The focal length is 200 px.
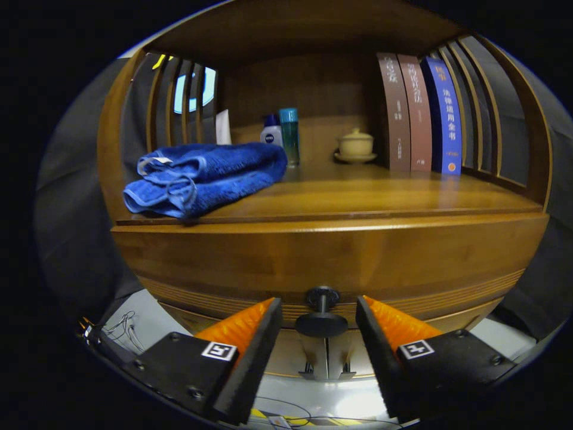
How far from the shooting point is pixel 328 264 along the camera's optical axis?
0.405ft

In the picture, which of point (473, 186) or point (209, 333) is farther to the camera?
point (473, 186)

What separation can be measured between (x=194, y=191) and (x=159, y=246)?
0.077m

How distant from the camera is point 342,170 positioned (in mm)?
288

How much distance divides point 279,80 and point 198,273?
494 mm

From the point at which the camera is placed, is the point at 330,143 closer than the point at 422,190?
No

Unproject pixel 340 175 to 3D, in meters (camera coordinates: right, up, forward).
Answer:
(0.071, 0.061, 0.249)

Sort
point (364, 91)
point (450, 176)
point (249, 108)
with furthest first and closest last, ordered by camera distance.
point (249, 108) > point (364, 91) > point (450, 176)

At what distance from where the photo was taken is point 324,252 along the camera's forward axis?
121mm

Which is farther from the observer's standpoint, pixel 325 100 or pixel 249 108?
pixel 249 108

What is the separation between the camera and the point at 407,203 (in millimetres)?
128

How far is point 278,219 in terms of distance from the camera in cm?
13.7

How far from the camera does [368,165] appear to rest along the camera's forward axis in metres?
0.329

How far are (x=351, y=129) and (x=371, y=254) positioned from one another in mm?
385

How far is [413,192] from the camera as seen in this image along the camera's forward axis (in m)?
0.153

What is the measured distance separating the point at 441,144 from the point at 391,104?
0.109 m

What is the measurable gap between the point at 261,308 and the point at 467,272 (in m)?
0.169

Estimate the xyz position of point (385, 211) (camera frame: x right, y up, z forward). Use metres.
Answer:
(0.065, 0.003, 0.119)

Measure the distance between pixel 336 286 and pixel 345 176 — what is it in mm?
172

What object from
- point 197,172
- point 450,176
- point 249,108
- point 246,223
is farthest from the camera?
point 249,108

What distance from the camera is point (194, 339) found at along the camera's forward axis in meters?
0.070

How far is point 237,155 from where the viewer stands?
19.8cm

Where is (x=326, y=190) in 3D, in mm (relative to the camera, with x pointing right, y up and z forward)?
(38, 28, 187)
